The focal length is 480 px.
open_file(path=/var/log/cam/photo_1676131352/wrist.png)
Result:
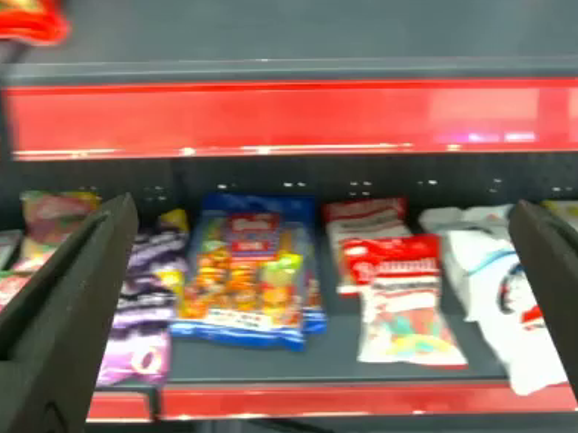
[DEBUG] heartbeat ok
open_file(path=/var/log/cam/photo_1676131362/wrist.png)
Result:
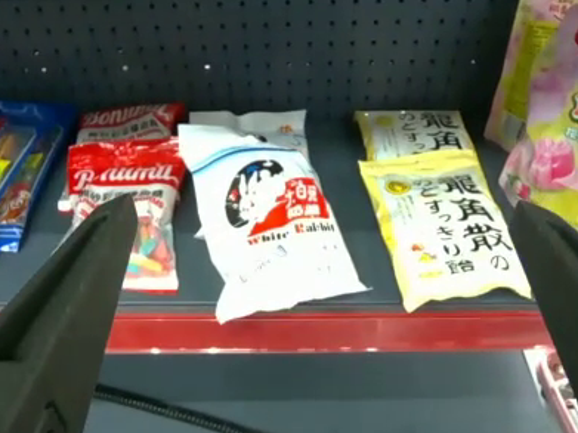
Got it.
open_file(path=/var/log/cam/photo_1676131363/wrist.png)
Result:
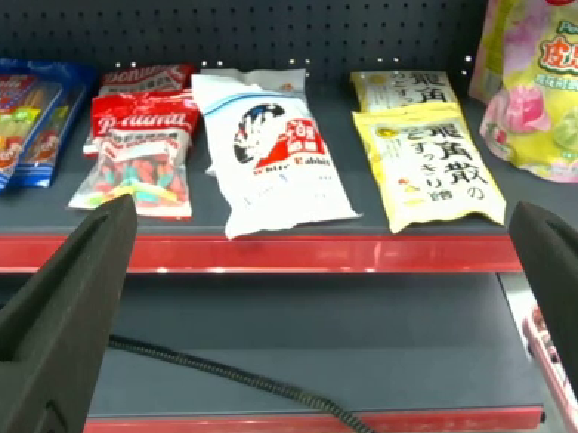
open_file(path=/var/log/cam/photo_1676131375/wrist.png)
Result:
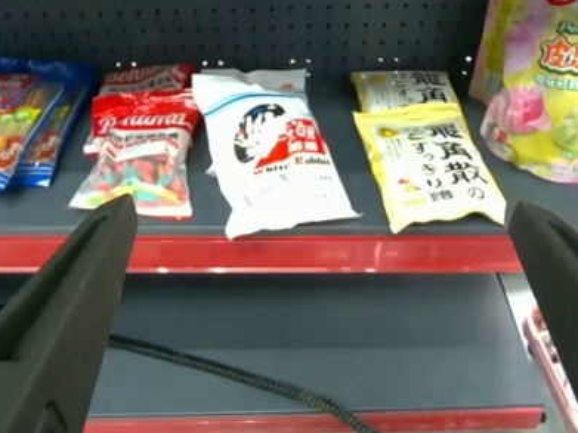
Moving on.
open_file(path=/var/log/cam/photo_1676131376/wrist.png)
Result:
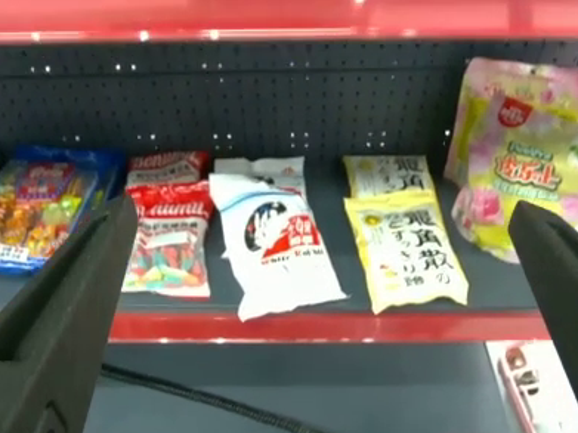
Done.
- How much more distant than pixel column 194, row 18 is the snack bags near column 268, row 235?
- About 29.9 cm.
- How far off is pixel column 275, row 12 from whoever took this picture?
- Maybe 30.2 cm.
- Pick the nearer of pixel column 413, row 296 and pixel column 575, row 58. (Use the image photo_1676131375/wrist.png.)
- Pixel column 575, row 58, by the look of it.
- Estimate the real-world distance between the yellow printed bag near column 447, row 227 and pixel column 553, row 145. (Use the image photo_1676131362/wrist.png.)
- approx 12.4 cm
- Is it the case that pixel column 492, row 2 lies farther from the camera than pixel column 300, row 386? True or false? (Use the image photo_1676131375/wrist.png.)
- false
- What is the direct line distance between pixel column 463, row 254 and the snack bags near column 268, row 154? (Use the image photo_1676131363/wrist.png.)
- Looks like 22.0 cm.
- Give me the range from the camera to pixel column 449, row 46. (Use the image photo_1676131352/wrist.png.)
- 26.8 cm from the camera.
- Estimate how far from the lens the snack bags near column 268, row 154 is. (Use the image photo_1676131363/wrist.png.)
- The camera is 49.6 cm from the snack bags near column 268, row 154.
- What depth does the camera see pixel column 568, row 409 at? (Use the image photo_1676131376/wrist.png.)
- 94.6 cm or so.
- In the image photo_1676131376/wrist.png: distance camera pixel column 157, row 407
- Close to 86.6 cm.
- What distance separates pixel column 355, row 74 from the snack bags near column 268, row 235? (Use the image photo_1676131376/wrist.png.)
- Estimated: 25.1 cm.
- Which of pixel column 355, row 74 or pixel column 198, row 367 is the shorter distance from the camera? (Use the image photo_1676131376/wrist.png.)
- It looks like pixel column 355, row 74 is nearer.
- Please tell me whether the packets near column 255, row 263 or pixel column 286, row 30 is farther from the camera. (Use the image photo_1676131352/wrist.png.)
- the packets near column 255, row 263
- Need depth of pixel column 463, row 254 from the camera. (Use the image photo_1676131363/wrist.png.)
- Roughly 48.3 cm from the viewpoint.
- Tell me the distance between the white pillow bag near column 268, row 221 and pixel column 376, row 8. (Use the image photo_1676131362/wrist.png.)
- They're about 25.7 cm apart.
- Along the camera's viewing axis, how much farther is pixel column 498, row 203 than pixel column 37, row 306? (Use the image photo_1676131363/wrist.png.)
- Around 39.7 cm deeper.
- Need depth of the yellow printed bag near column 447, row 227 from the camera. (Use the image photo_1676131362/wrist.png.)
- About 45.3 cm.
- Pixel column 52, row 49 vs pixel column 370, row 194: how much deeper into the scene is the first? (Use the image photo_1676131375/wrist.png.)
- It's 12.5 cm farther away.
